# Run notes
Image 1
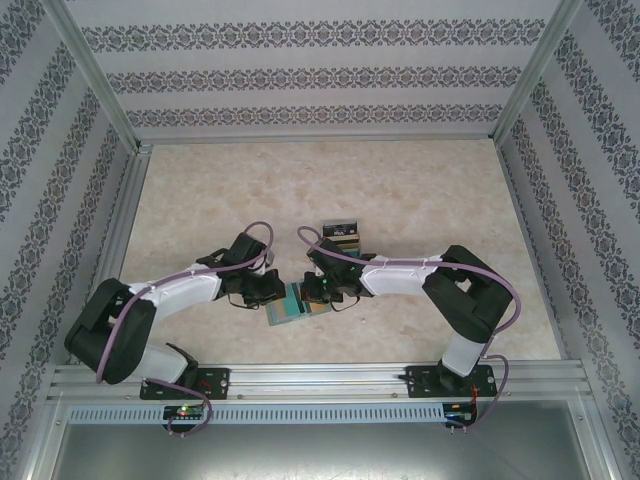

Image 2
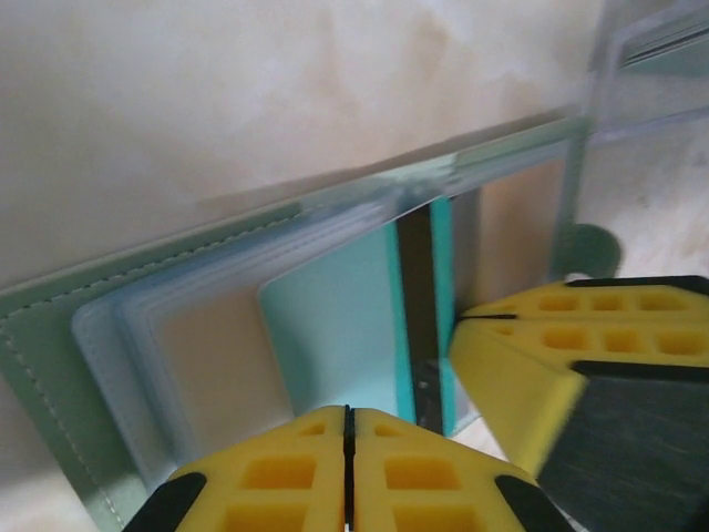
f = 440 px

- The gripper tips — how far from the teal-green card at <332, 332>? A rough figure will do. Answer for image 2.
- 1 inch
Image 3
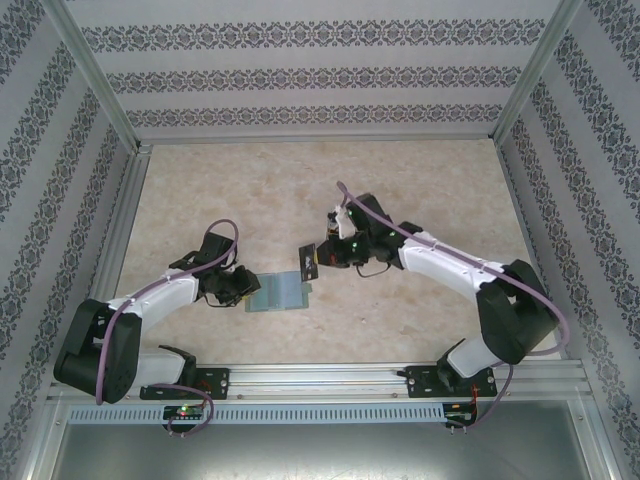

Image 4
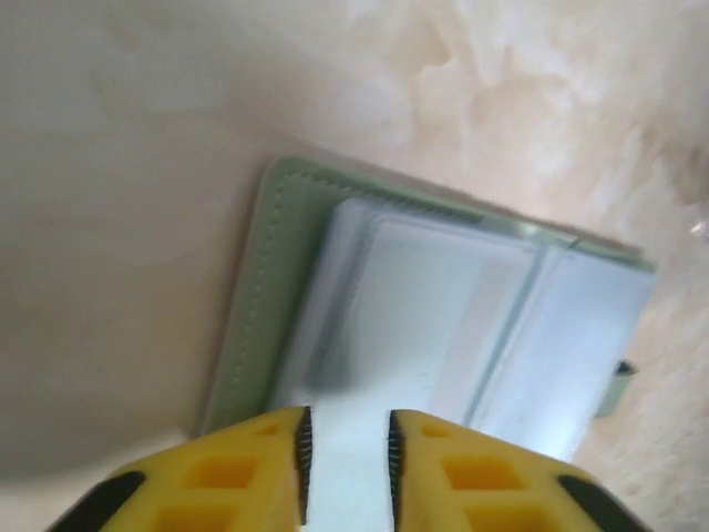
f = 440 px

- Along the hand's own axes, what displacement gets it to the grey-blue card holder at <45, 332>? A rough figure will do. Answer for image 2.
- Left by 2 inches / up by 1 inch / back by 0 inches
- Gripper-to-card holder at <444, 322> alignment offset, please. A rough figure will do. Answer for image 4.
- Right by 1 inch / up by 1 inch
